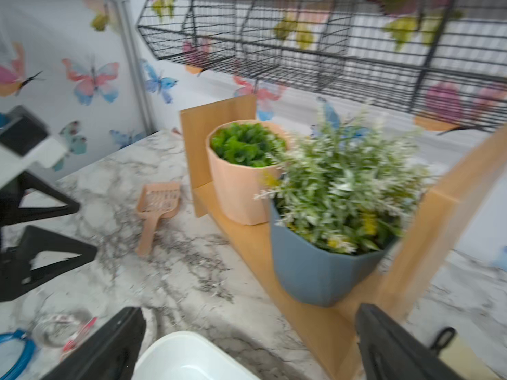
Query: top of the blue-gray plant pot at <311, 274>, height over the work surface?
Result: 194 millimetres
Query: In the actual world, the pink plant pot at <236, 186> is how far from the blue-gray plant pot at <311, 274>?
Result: 141 millimetres
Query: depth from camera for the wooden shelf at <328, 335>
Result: 265 millimetres
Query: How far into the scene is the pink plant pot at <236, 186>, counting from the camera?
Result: 313 millimetres
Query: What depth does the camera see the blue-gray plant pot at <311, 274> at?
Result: 230 millimetres
